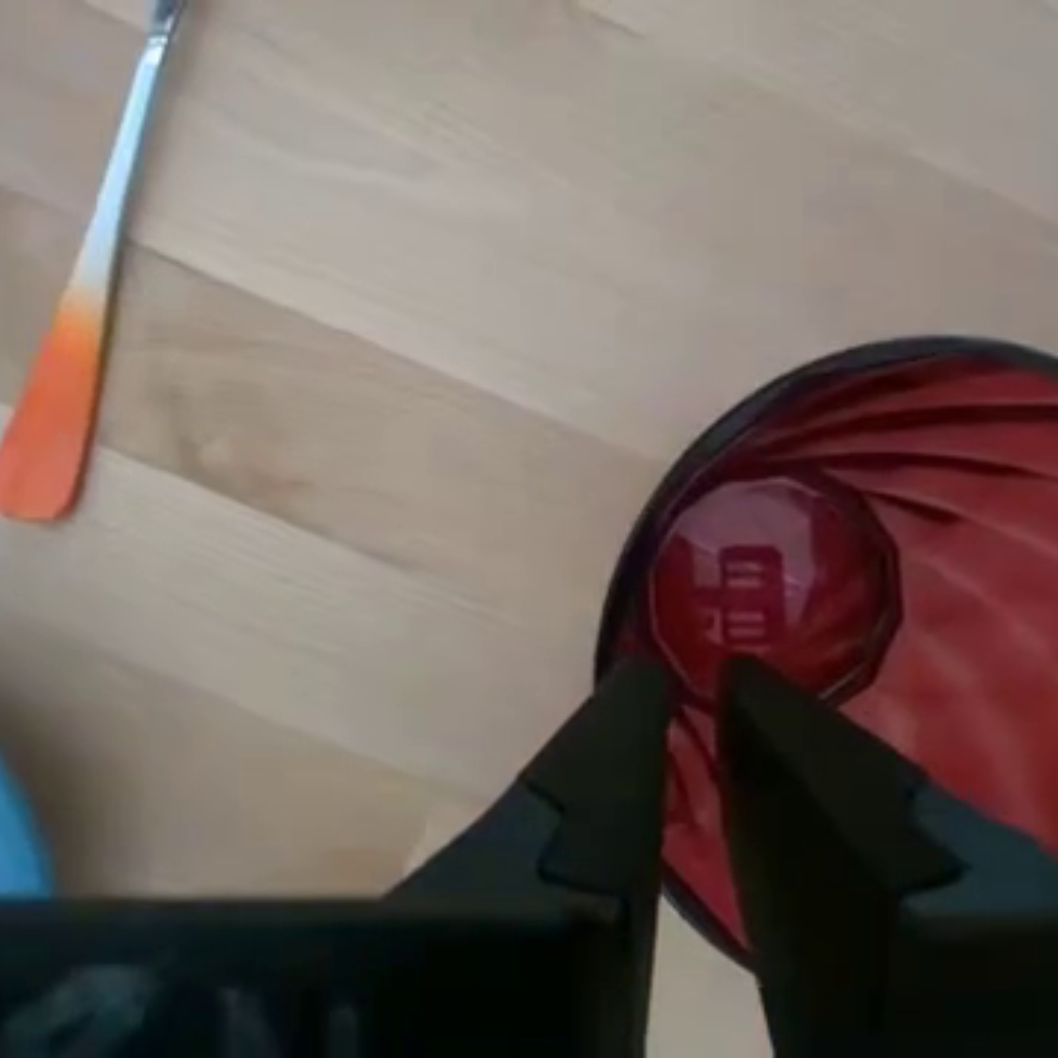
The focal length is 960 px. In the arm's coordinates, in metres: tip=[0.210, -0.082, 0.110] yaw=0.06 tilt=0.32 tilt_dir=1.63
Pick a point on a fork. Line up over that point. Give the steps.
Fork: at (36, 471)
Going straight down, the gripper lands at: (659, 586)
Gap right in the picture: about -0.145 m
Gap up in the picture: about 0.026 m
Picture right, in the arm's axes = (cos(yaw), sin(yaw)) = (cos(0.06), sin(0.06)) = (0.998, 0.060)
Picture up, in the arm's axes = (-sin(yaw), cos(yaw)) = (-0.060, 0.998)
Move = gap right * picture right + gap up * picture up = -0.145 * (0.998, 0.060) + 0.026 * (-0.060, 0.998) = (-0.146, 0.017) m
Goal = tip + move = (0.210, -0.082) + (-0.146, 0.017) = (0.064, -0.065) m
Distance to move = sqrt((-0.146)^2 + 0.017^2) = 0.147 m
Already lined up (within 0.02 m)? 0.147 >= 0.02, so no
